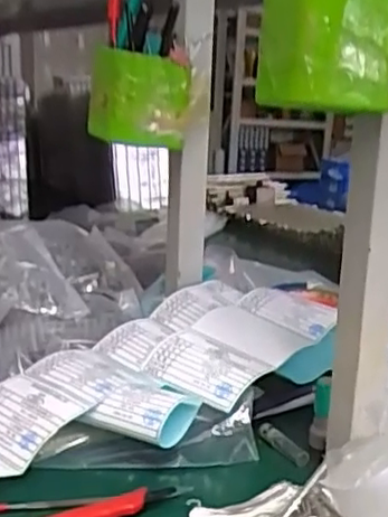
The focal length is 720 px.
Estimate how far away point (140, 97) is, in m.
0.640
